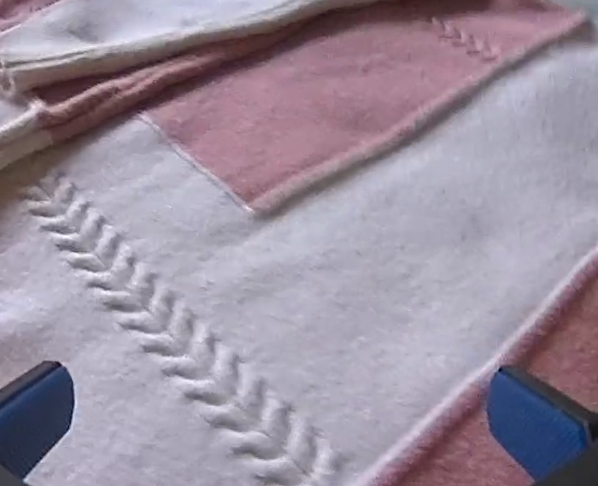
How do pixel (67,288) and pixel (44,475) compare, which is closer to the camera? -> Pixel (44,475)
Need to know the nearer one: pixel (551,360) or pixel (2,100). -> Pixel (551,360)
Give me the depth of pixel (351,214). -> About 22.8 cm
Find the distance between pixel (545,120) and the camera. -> About 28.1 cm
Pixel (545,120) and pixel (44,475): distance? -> About 25.4 cm
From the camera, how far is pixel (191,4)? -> About 32.1 cm
